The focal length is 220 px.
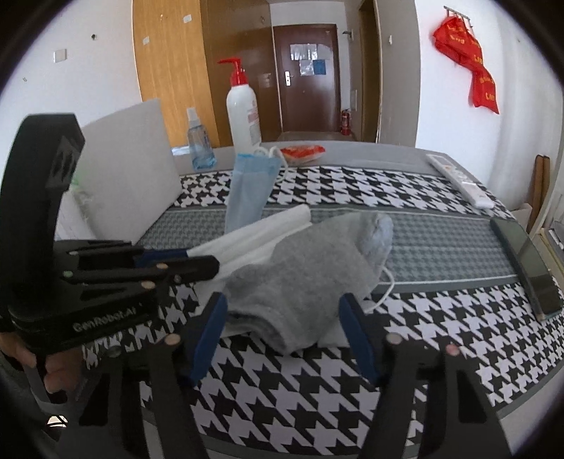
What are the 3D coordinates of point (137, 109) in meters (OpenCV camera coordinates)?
(-0.178, -0.161, 0.185)

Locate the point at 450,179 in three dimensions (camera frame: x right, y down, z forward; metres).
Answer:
(0.288, -0.103, 0.277)

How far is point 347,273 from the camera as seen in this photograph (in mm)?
138

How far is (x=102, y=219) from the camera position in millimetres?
170

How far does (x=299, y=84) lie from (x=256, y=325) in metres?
3.811

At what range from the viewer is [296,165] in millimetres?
349

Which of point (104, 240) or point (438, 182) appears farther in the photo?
point (438, 182)

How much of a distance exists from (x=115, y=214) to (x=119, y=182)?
0.123 feet

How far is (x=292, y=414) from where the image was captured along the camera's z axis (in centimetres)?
9.4

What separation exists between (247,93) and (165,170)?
0.172m

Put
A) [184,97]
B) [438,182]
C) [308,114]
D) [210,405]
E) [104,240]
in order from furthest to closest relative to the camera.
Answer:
[308,114] → [184,97] → [438,182] → [104,240] → [210,405]

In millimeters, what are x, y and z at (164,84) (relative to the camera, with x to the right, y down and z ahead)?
(-813, -1071, 1026)

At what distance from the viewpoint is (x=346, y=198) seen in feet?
0.838

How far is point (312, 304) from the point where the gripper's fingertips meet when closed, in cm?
1.8

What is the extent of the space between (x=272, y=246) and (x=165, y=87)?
158.2cm

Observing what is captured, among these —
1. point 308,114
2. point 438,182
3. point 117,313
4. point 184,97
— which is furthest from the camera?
point 308,114

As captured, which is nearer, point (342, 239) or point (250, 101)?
point (342, 239)

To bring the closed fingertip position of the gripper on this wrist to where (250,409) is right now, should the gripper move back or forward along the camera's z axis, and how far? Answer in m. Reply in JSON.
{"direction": "back", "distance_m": 0.032}

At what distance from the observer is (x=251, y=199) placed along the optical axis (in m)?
0.176

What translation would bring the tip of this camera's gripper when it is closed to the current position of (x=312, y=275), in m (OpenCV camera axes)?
(0.019, -0.013, 0.015)

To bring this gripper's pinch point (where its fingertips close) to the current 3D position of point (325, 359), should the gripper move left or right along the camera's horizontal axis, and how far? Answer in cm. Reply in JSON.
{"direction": "right", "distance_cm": 2.6}

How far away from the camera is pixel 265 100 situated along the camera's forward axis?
92.85 inches

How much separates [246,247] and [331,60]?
3800mm

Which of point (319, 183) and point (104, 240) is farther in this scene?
point (319, 183)

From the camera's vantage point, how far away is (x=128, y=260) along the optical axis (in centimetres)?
12.8

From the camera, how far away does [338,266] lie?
0.470 feet

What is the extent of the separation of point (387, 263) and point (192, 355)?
16.6 cm
